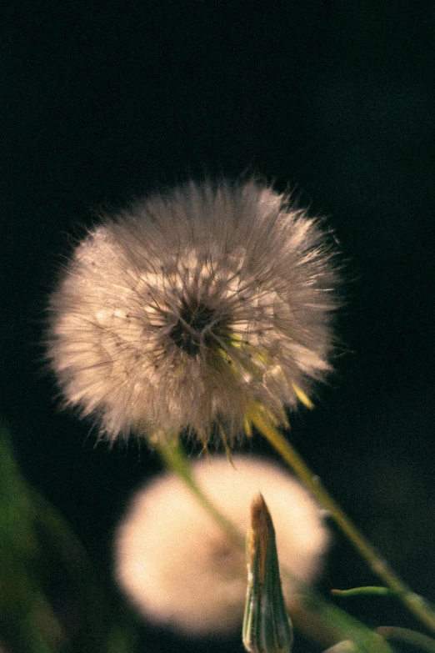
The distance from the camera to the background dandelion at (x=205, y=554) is 14.2cm.
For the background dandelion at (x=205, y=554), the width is 3.5cm.
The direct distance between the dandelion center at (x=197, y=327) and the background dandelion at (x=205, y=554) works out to 4.8cm.
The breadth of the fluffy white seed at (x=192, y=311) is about 4.0cm.
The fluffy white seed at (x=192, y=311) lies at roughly 11.3cm from the camera.
